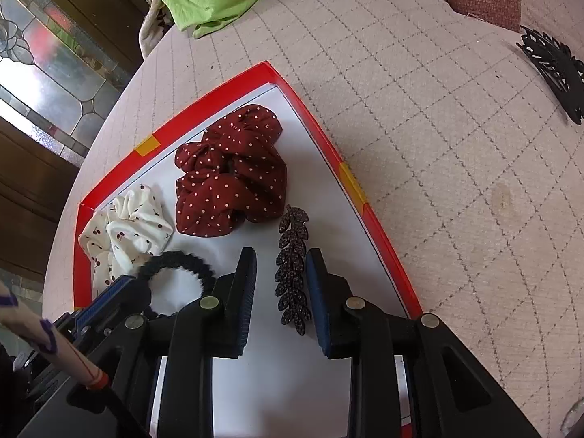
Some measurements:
I'd like to know the width of the dark red polka-dot scrunchie. Answer in inches.
Answer: Roughly 2.5 inches.
How far off is the dark red polka-dot scrunchie from whoever took this picture? Answer in inches.
Answer: Roughly 5.2 inches.
